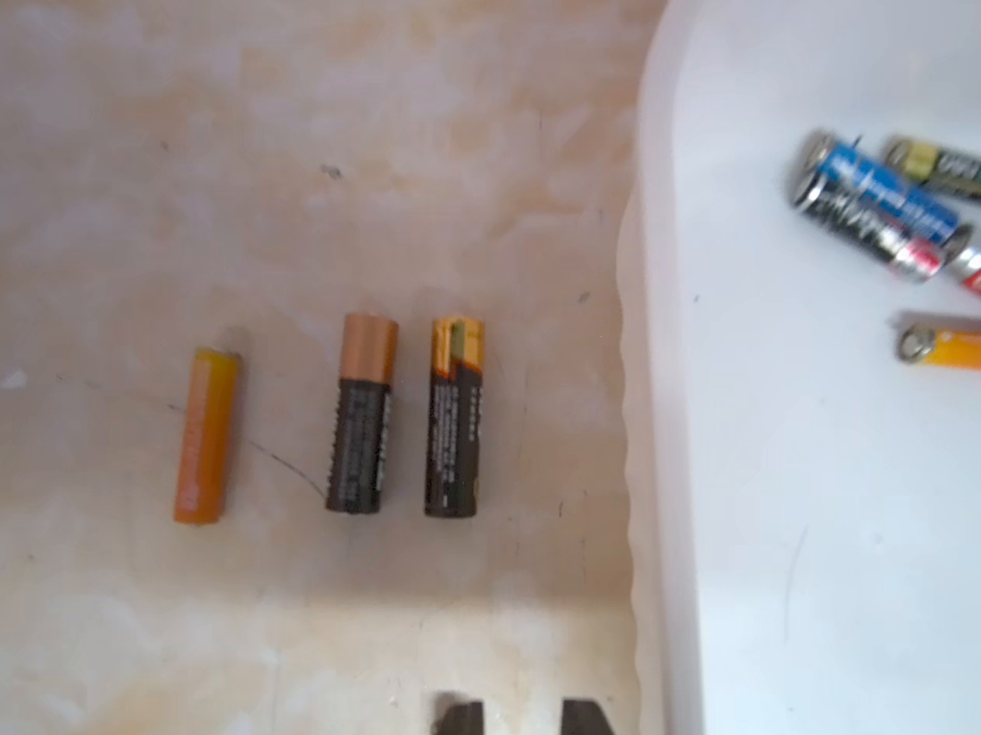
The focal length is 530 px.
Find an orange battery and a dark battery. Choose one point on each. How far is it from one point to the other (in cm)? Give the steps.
Orange battery: pixel (217, 366), depth ~ 13.6 cm
Dark battery: pixel (456, 383), depth ~ 13.4 cm
Difference across the image ~ 6.3 cm
Depth difference = 13.6 - 13.4 = 0.2 cm
Total distance = sqrt(difference across the image**2 + depth difference**2) = sqrt(6.3**2 + 0.2**2) = 6.3 cm
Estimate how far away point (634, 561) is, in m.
0.149
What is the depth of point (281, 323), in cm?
14.6
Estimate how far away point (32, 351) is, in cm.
14.2
